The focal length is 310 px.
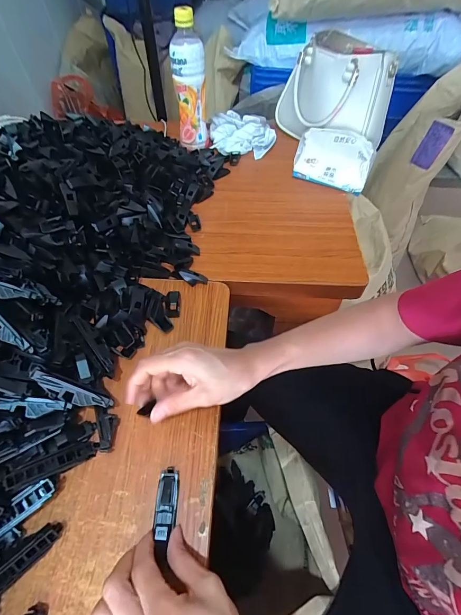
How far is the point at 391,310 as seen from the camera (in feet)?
1.189

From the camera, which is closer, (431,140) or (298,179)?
(298,179)

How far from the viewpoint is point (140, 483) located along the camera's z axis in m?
0.302

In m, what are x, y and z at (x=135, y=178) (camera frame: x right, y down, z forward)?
(-0.153, -0.208, 0.511)

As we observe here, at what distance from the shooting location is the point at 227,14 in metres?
1.390

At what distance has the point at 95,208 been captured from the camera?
439 millimetres

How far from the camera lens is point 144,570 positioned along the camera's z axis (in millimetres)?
224

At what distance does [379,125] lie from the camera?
0.590 m

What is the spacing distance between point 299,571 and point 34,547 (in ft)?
1.450

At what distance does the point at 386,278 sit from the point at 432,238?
0.710m

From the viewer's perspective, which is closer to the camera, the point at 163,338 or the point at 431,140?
the point at 163,338

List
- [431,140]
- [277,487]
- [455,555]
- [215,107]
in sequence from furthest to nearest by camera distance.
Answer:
[215,107]
[431,140]
[277,487]
[455,555]

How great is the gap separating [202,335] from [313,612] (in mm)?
359

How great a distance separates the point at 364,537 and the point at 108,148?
2.221 feet

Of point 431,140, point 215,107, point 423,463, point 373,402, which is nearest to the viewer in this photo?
point 423,463

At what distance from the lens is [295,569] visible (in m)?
0.523

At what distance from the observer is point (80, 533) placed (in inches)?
10.93

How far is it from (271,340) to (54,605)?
29.4 cm

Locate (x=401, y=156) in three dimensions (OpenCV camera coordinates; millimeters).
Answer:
(424, -374, 792)

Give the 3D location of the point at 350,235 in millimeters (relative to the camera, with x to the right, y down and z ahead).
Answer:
(194, -116, 513)

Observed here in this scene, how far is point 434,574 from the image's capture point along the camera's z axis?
240 millimetres

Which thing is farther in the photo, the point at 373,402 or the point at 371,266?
the point at 371,266

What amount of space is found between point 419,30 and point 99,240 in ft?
3.180
